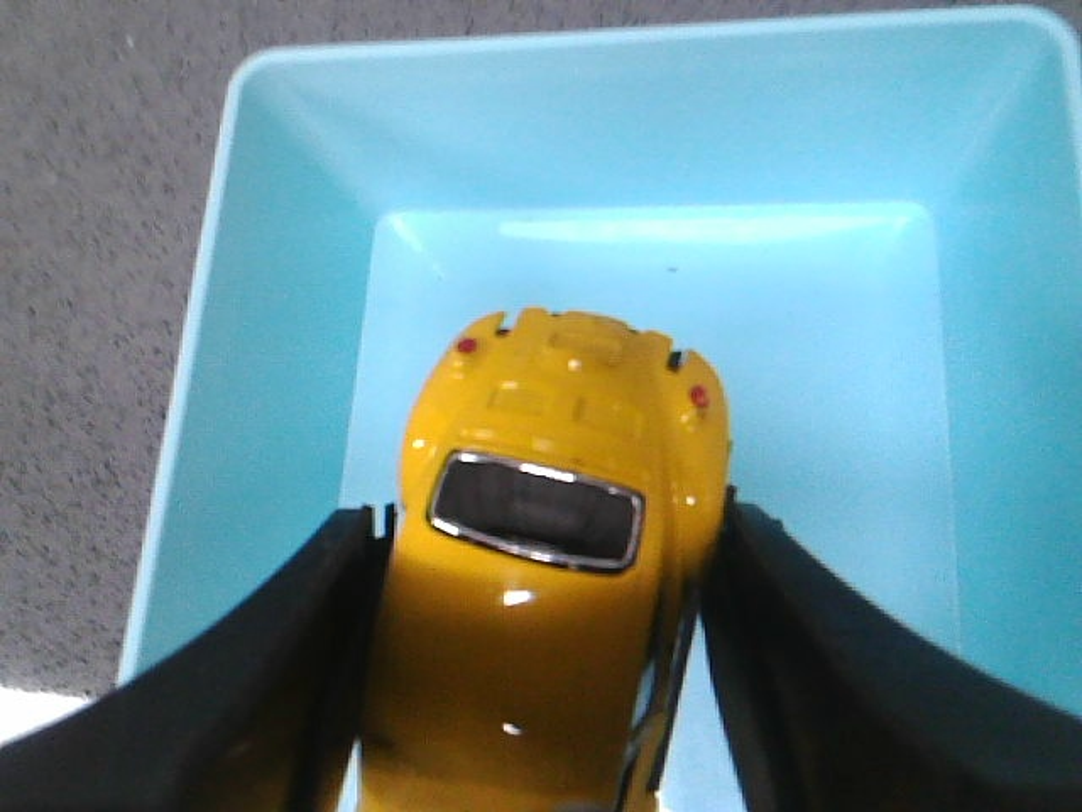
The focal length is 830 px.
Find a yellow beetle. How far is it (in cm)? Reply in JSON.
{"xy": [541, 660], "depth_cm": 9.7}
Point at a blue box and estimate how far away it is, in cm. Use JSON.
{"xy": [286, 220], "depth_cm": 28.2}
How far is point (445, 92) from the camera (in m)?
0.27
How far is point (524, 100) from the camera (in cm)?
26.6
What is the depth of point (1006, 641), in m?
0.25
